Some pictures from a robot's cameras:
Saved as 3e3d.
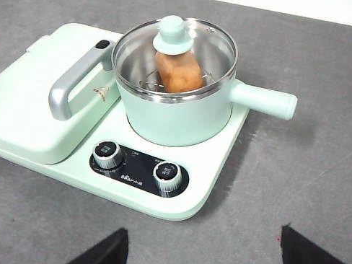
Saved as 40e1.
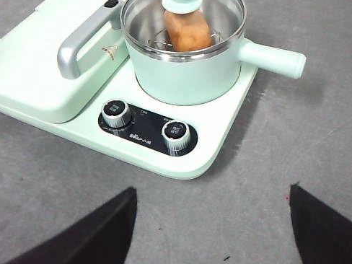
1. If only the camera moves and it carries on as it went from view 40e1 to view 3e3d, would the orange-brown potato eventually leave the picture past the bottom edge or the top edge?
the bottom edge
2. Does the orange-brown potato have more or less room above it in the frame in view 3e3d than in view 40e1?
more
